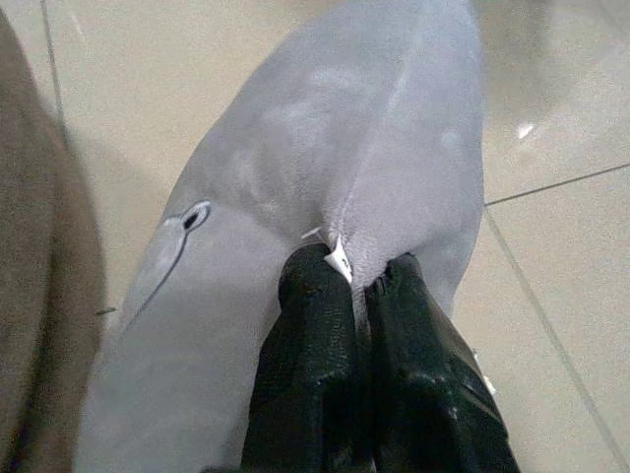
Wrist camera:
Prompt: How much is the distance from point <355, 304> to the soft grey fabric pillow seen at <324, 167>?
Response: 0.047 m

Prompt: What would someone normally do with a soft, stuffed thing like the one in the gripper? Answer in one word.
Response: Cuddle

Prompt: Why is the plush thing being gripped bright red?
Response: It isn't red; the plush thing in the gripper is grey.

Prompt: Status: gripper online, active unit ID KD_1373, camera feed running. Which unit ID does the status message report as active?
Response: KD_1373

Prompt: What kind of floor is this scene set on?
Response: Shiny beige floor tiles

